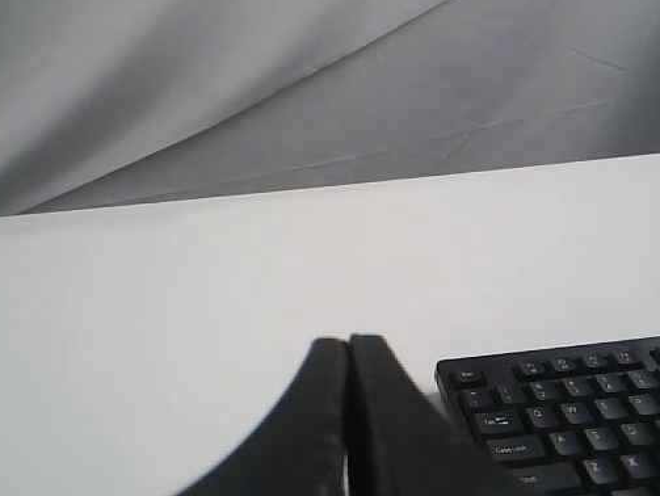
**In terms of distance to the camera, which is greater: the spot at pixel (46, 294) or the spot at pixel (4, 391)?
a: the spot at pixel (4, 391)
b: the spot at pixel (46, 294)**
b

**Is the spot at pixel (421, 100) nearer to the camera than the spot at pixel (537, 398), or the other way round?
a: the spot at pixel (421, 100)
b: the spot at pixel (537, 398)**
b

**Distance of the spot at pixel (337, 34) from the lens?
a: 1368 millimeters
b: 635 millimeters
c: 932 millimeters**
c

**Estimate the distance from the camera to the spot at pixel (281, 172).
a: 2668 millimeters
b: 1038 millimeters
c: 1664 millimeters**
b

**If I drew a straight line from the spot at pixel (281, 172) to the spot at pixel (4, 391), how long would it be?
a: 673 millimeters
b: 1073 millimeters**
a

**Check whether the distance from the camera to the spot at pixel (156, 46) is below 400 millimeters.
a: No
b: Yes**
a

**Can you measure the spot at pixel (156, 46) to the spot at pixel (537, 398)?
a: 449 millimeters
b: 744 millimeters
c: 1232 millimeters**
b

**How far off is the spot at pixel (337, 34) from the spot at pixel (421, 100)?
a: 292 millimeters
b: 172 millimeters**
b

